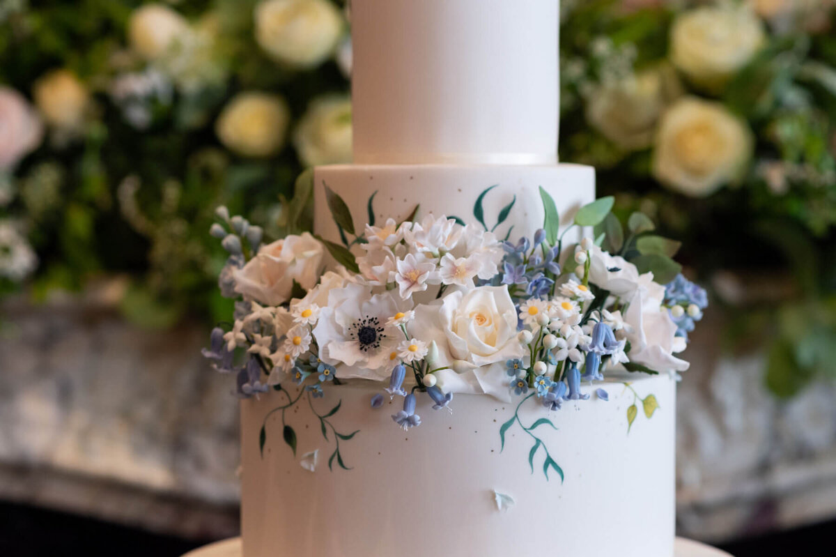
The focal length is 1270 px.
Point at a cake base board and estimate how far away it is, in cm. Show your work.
Location: (233, 551)
Opposite edges: (187, 555), (726, 555)
Size in pixels = 726 - 187 = 539 px
Real size ≈ 34.7 cm
Distance = focal length · real size / size in pixels = 1270 · 34.7 / 539 = 81.8 cm
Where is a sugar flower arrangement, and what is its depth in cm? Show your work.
Location: (451, 307)
Opposite edges: (212, 332), (706, 302)
Size in pixels = √((706 - 212)² + (332 - 302)²) = 495 px
Real size ≈ 26.3 cm
Distance = focal length · real size / size in pixels = 1270 · 26.3 / 495 = 67.5 cm
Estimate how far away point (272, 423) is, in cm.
71.5
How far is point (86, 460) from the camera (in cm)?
130.6
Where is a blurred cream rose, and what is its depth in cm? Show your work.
Location: (701, 147)
Opposite edges: (655, 176), (741, 120)
Size in pixels = √((741 - 655)² + (176 - 120)²) = 103 px
Real size ≈ 8.3 cm
Distance = focal length · real size / size in pixels = 1270 · 8.3 / 103 = 102.3 cm
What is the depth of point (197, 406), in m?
1.248
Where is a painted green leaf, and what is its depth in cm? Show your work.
Location: (550, 217)
Opposite edges: (542, 185), (554, 244)
Size in pixels = √((554 - 542)² + (244 - 185)²) = 60 px
Real size ≈ 3.3 cm
Distance = focal length · real size / size in pixels = 1270 · 3.3 / 60 = 69.8 cm
